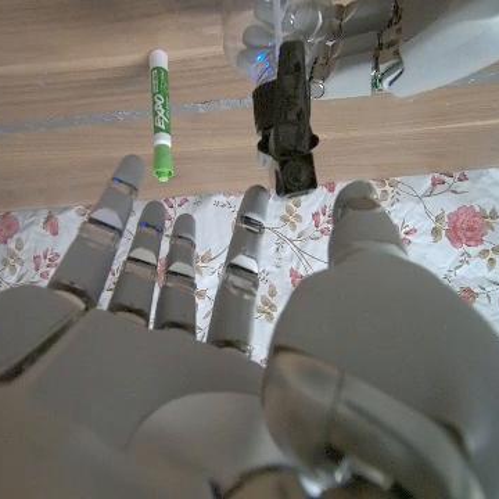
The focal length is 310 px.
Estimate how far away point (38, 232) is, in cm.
64.2
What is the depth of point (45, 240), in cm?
64.0
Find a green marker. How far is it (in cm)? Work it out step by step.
Location: (161, 94)
Edges: (158, 50), (163, 181)
Size in the image = √((163 - 158)² + (181 - 50)²) = 131 px
True size ≈ 12.2 cm
Distance = focal length × true size / size in the image = 310 × 12.2 / 131 = 28.9 cm
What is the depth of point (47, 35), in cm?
27.3
